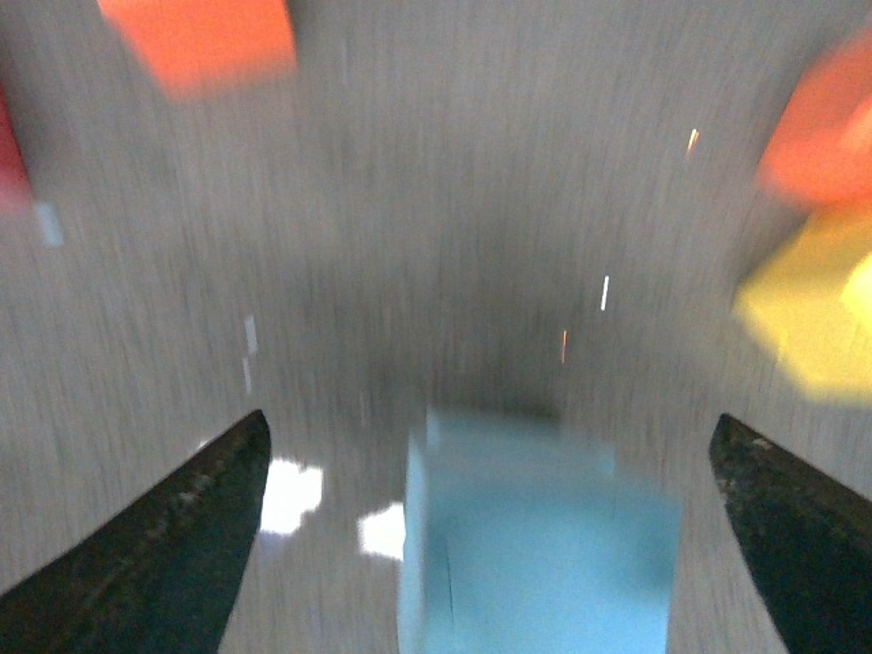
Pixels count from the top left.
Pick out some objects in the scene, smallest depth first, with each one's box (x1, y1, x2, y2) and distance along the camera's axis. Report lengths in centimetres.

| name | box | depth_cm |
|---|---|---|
| yellow block | [734, 208, 872, 402] | 20.6 |
| orange block | [98, 0, 296, 97] | 21.0 |

